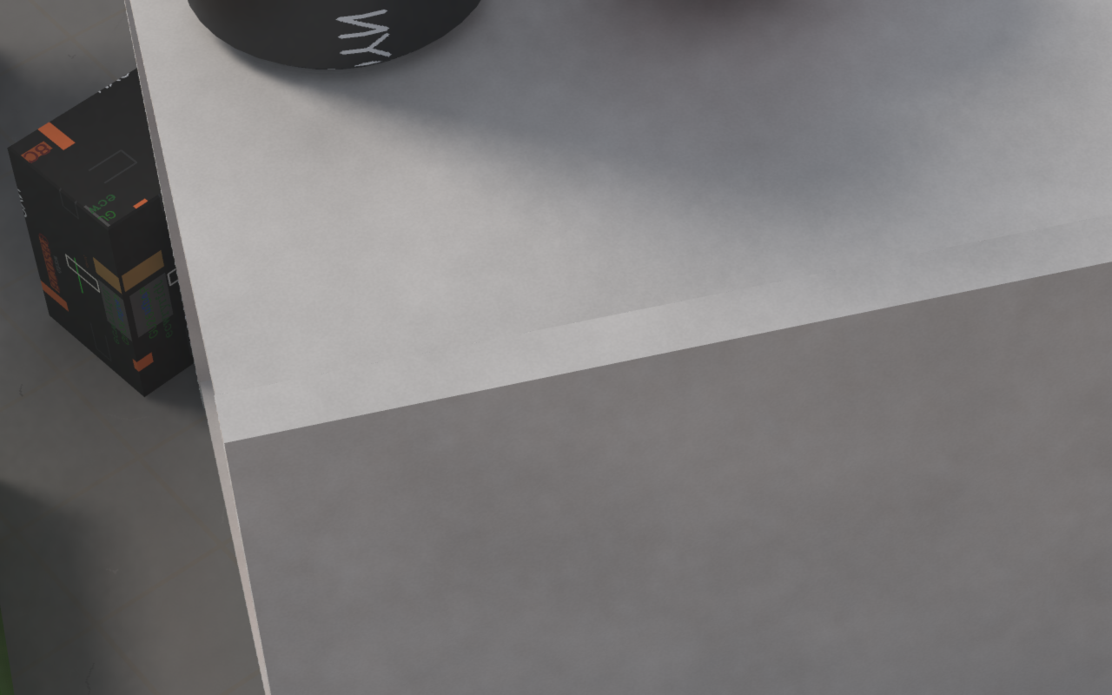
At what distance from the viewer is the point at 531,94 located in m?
0.702

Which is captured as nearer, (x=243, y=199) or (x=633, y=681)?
(x=243, y=199)

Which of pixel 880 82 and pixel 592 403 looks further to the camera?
pixel 880 82

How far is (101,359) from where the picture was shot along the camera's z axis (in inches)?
40.22

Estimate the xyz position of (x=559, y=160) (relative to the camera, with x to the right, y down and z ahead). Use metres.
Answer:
(0.001, -0.049, 0.685)

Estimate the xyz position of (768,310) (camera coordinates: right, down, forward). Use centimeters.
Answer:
(5.3, -0.9, 64.8)

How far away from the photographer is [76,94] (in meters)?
1.125

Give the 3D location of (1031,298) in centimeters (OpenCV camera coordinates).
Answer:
(12.0, -1.2, 65.9)

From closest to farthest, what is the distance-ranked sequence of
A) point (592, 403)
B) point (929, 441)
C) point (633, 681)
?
point (592, 403), point (929, 441), point (633, 681)

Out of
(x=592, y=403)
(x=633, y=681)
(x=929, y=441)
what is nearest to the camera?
(x=592, y=403)

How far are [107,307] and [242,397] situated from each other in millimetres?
364

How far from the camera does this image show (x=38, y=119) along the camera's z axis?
111.5 centimetres

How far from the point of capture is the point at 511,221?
2.202 feet

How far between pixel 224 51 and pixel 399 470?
0.463 feet

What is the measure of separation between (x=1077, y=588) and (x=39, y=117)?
54.0cm

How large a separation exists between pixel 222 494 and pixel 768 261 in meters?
0.373

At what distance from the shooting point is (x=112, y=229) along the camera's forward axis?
0.941 meters

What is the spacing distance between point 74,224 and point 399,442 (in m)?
0.357

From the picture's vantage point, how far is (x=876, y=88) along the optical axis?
2.299ft

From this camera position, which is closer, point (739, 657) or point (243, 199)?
point (243, 199)

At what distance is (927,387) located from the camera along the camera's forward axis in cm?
67.5

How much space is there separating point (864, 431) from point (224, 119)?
0.621 ft

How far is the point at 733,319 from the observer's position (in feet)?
2.120
